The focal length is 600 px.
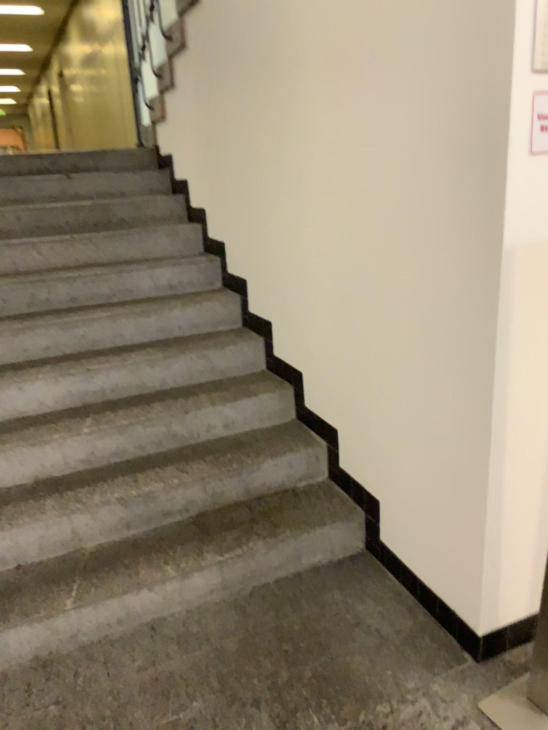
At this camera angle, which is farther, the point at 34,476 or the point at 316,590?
the point at 34,476

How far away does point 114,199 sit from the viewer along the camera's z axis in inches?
149

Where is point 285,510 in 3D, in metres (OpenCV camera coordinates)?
(0.05, 0.60, 2.35)

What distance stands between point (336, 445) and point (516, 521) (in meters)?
0.88

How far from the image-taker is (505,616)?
1780 mm

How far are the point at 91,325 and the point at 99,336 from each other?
0.32ft

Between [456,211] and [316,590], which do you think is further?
[316,590]

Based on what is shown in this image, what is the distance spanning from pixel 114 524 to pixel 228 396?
782mm

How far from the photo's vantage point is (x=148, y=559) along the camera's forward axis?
2.08m

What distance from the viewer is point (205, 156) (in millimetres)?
3279

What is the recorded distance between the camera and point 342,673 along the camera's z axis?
1743 millimetres

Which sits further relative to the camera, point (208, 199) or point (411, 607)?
point (208, 199)

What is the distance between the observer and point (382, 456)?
82.3 inches

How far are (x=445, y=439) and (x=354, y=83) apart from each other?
111 centimetres

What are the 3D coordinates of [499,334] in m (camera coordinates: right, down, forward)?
(0.55, -0.06, 1.46)

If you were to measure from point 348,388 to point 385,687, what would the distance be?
3.22ft

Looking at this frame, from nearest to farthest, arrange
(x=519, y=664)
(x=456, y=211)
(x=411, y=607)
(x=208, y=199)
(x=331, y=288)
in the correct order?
1. (x=456, y=211)
2. (x=519, y=664)
3. (x=411, y=607)
4. (x=331, y=288)
5. (x=208, y=199)

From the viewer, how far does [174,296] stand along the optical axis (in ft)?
10.7

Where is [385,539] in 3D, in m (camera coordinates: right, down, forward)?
(0.40, 0.65, 2.16)

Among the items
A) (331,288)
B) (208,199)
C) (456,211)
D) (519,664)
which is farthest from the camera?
(208,199)

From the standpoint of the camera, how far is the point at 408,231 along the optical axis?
1.73 m

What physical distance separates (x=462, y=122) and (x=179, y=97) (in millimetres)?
2498

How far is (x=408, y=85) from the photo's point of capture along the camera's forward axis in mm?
1615
